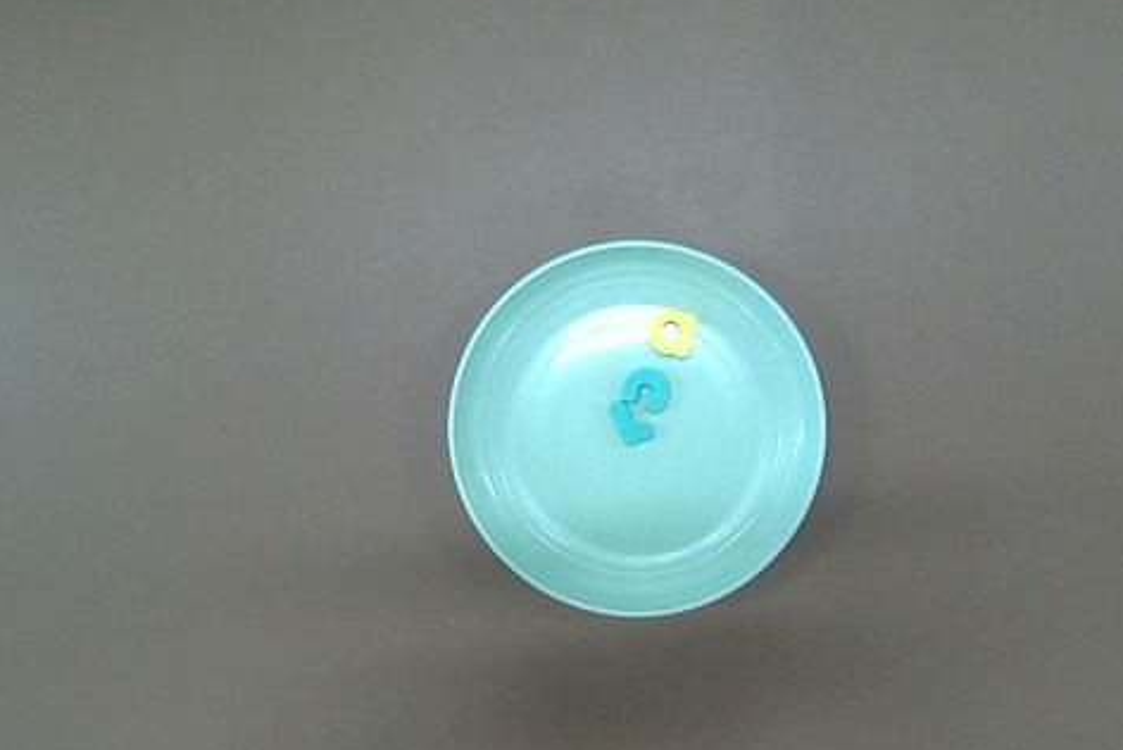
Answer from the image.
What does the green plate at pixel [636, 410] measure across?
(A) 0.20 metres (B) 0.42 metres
(A)
